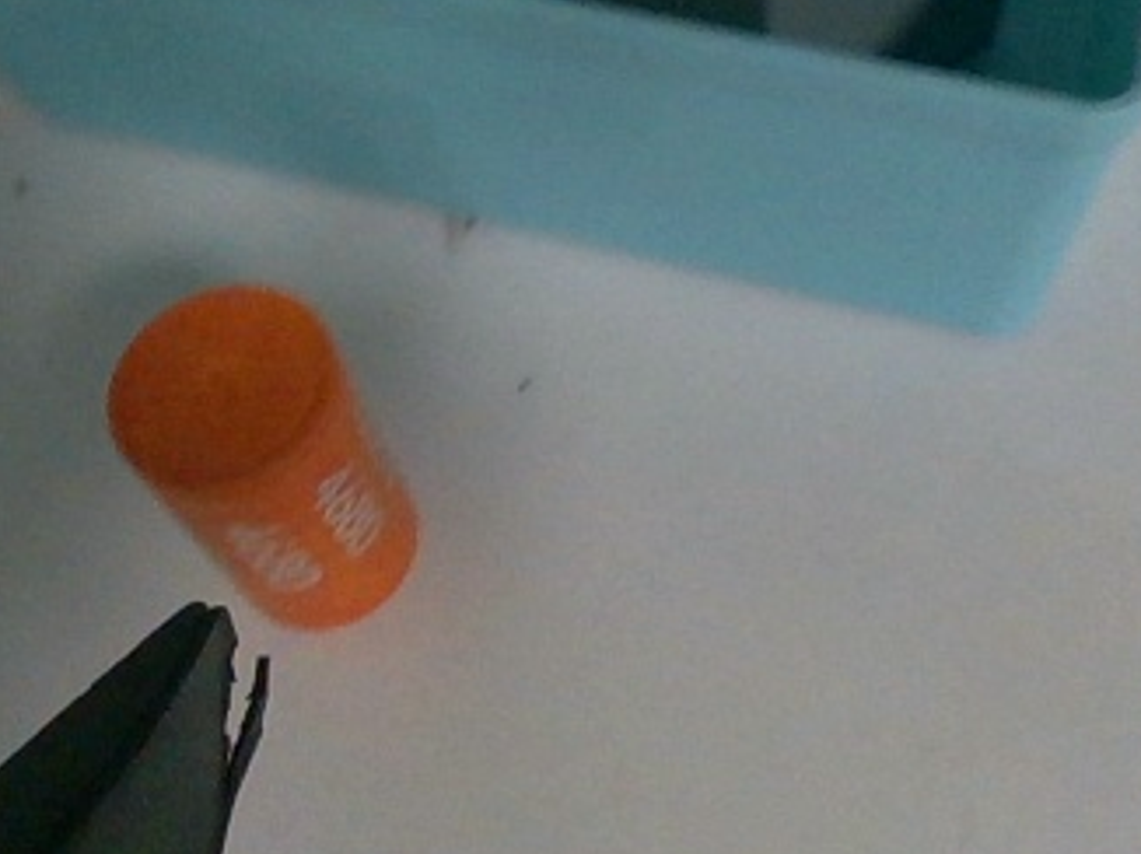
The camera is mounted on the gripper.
Query: I'd like to know the width of the orange cylinder. (Unit: millimeters)
Result: approximately 41 mm
Query: what is distance of the orange cylinder to the camera
(Unit: millimeters)
Result: approximately 266 mm
